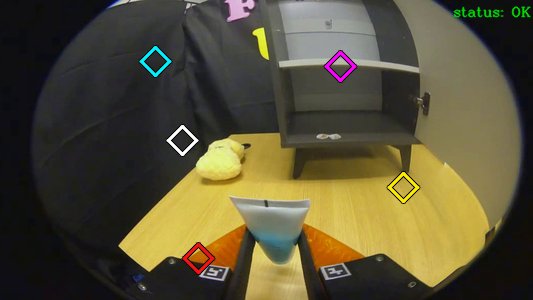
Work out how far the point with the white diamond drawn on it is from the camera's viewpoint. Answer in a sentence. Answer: Measured from the camera, the point with the white diamond drawn on it is 858 millimetres away.
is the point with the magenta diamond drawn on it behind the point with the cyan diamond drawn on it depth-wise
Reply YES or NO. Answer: NO
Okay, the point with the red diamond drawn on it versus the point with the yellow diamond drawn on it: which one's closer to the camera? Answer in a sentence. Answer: Measured from the camera, the closer of the point with the red diamond drawn on it and the point with the yellow diamond drawn on it is the point with the red diamond drawn on it.
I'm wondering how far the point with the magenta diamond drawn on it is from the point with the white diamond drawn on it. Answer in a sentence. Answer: The estimated distance from the point with the magenta diamond drawn on it to the point with the white diamond drawn on it is 857 millimetres.
